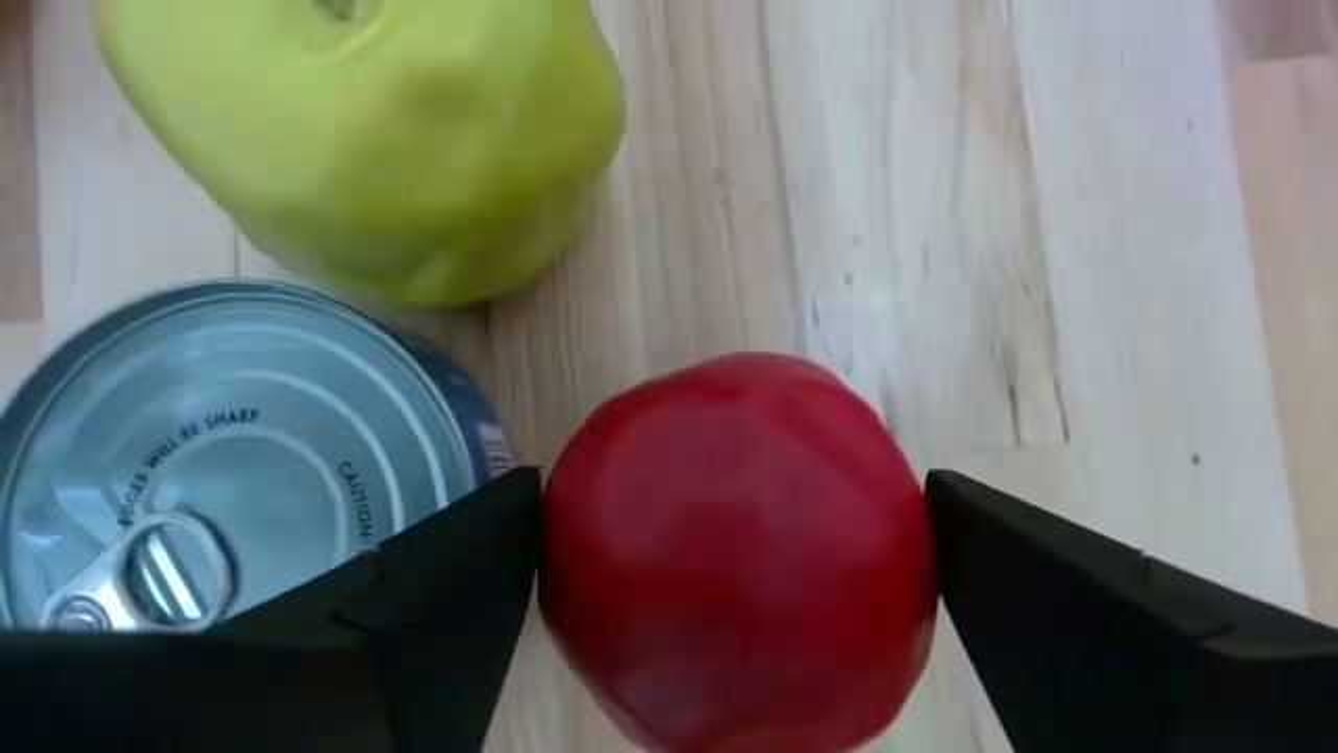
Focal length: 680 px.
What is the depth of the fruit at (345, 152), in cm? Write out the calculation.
Actual span ≈ 6.2 cm
Edges: (170, 152), (613, 152)
Apparent span = 613 - 170 = 443 px
Depth = focal length · actual span / apparent span = 680 · 6.2 / 443 = 9.5 cm
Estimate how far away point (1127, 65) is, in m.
0.147
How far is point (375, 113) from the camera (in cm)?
9.0
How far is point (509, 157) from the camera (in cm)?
9.6
